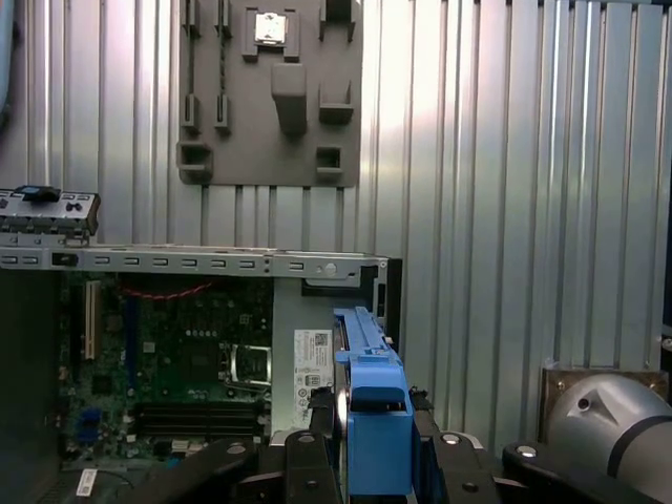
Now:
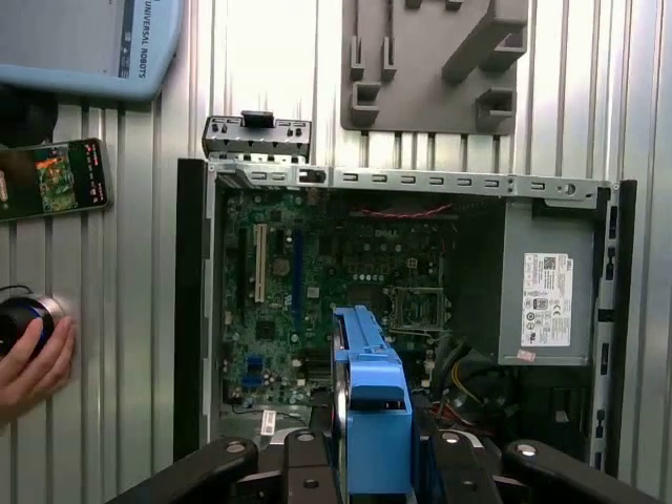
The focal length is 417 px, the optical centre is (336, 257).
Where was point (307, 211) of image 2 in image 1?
hidden
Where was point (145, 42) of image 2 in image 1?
out of view
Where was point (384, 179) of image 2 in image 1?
[136, 261]
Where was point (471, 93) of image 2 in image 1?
[313, 146]
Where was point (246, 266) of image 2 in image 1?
[81, 322]
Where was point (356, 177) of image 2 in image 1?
[108, 260]
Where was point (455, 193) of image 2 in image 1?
[209, 274]
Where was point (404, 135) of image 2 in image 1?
[245, 188]
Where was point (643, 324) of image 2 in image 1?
[495, 376]
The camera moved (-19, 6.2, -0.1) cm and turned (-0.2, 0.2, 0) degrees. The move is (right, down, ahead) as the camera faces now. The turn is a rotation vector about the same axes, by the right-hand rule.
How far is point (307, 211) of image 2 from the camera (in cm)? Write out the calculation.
Same point in image 1: hidden, so can't triangulate
Estimated depth ≈ 47.1 cm
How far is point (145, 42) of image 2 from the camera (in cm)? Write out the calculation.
Same point in image 1: out of view, so can't triangulate
Estimated depth ≈ 43.7 cm
